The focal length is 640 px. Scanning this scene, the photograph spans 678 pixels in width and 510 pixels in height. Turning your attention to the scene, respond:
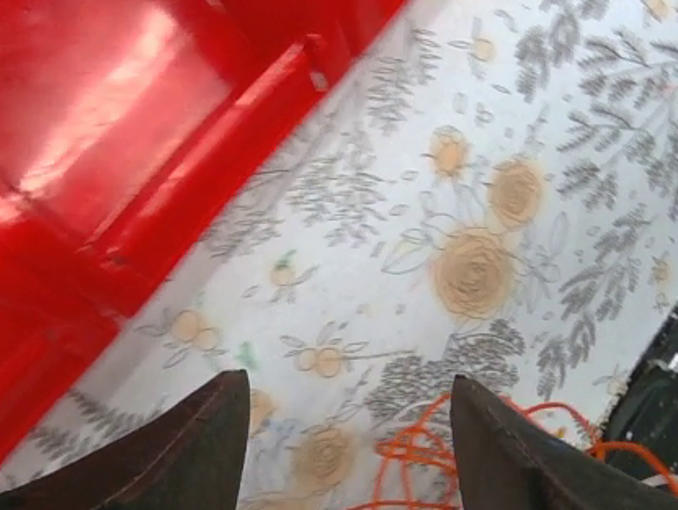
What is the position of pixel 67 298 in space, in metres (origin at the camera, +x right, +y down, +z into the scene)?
(-0.078, 0.013, 0.185)

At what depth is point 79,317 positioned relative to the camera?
0.19m

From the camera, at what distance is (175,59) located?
0.791 ft

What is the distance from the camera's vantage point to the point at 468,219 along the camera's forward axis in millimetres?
287

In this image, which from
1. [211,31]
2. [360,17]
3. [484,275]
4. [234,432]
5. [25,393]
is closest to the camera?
[234,432]

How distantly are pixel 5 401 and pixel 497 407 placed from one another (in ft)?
0.50

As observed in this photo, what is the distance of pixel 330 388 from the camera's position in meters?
0.27

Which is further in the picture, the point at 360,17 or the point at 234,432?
the point at 360,17

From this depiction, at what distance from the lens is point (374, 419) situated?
27.7cm

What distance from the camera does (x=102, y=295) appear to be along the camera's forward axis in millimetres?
195

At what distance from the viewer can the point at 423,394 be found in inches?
11.18

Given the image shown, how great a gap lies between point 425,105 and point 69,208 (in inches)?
5.83

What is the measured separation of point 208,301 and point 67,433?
7.2 centimetres

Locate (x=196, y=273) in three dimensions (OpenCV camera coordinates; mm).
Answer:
(-55, 8, 250)

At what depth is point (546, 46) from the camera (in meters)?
0.30

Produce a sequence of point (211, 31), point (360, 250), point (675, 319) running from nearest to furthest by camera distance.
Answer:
point (211, 31)
point (360, 250)
point (675, 319)

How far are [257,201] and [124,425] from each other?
0.10 m

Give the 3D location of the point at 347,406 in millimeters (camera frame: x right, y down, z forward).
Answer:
(4, 65, 272)

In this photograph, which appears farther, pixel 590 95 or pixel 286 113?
pixel 590 95

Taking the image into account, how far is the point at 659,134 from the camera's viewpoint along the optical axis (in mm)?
321

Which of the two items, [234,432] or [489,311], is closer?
[234,432]

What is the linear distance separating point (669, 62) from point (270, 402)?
0.833 feet

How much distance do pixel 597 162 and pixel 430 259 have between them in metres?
0.10
